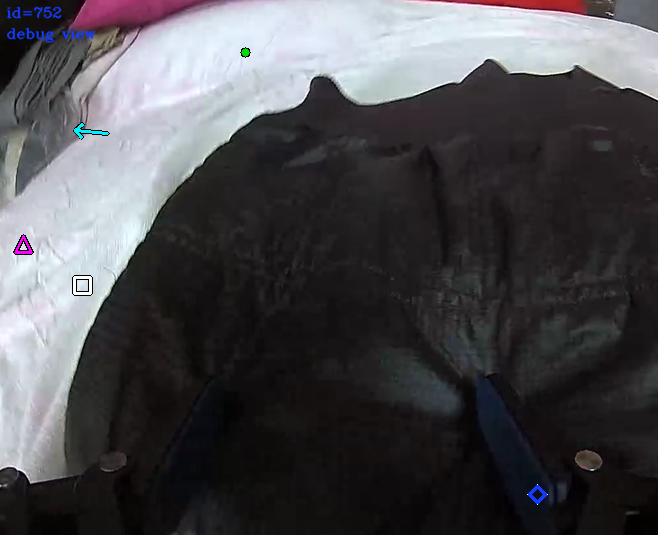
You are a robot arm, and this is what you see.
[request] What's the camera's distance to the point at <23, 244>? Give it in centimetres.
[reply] around 32.4 cm
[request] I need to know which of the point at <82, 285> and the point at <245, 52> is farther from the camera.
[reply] the point at <245, 52>
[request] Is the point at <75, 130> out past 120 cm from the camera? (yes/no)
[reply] no
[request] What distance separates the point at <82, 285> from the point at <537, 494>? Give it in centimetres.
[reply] around 27.3 cm
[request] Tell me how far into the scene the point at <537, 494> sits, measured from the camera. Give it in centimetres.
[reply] around 6.1 cm
